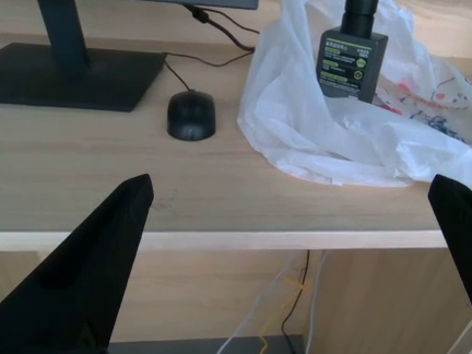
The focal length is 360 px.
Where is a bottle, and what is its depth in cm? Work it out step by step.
Position in the image: (353, 47)
Opposite edges: (322, 41), (384, 52)
Apparent size = sqrt((384 - 322)**2 + (52 - 41)**2) = 63 px
Actual size ~ 6.5 cm
Distance = focal length * actual size / apparent size = 360 * 6.5 / 63 = 37.1 cm
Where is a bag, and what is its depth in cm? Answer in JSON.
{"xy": [432, 131], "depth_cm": 26.3}
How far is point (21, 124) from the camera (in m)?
0.371
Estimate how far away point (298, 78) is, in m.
0.348
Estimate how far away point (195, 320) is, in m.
1.128
